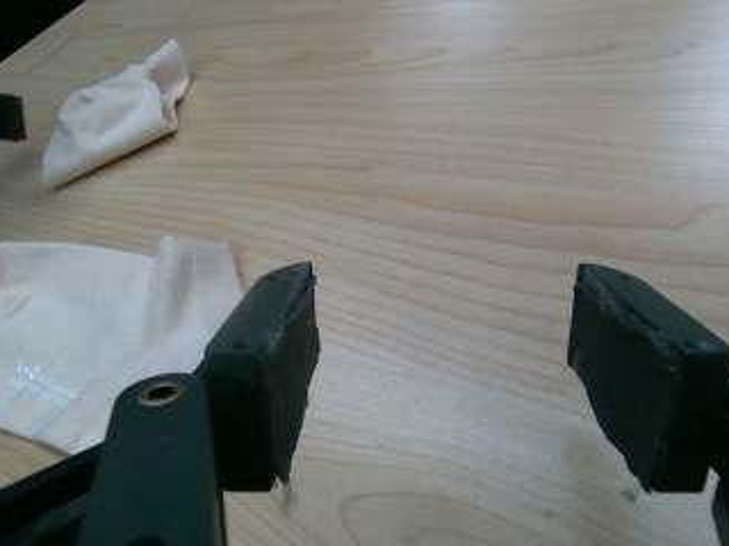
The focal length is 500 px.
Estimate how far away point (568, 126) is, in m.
0.204
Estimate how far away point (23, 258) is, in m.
0.245
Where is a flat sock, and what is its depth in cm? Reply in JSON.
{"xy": [48, 331], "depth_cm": 21.3}
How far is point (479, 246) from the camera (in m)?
0.178
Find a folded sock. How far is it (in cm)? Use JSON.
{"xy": [110, 108], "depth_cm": 28.6}
